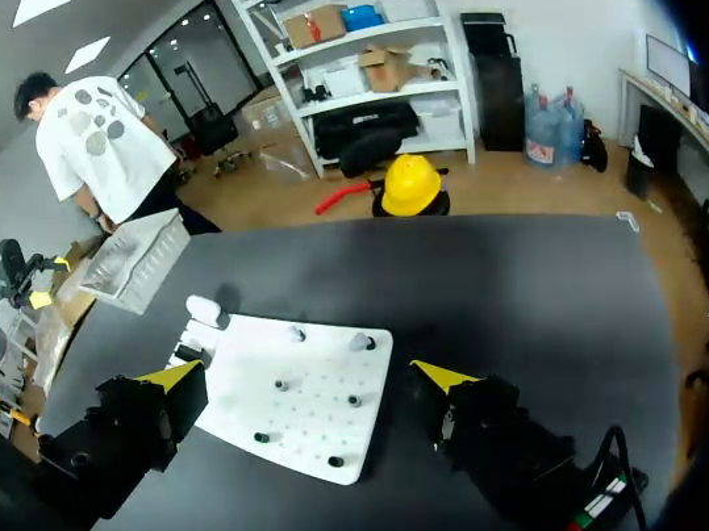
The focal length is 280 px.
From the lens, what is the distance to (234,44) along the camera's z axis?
261.6 centimetres

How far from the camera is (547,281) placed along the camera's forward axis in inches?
10.58

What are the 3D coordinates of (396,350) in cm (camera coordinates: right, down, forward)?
(4.4, 8.6, 27.4)

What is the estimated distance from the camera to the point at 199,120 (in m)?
2.46

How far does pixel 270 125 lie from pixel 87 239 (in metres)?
3.19

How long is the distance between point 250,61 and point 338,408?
412.9 cm

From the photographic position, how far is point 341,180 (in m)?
2.00

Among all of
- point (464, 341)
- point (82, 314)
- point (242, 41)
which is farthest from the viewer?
point (242, 41)

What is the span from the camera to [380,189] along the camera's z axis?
1156mm

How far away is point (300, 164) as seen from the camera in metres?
2.07

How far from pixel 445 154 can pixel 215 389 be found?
2026 mm

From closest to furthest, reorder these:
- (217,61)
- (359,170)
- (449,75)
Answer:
(359,170) → (449,75) → (217,61)

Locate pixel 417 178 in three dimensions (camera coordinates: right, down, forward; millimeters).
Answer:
(237, -317, 970)

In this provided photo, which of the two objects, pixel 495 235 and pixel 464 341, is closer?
pixel 464 341

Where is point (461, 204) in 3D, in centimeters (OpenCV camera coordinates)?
(61.5, -34.6, 148.9)

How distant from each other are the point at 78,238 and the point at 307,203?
3432 millimetres

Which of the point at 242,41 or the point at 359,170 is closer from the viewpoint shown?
the point at 359,170

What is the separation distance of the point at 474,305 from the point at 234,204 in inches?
93.81

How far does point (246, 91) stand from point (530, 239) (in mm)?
4235

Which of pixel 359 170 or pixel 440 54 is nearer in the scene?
pixel 359 170

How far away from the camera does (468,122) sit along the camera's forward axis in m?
1.53

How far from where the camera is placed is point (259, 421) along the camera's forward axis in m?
0.24

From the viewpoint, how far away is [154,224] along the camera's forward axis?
1.823 feet
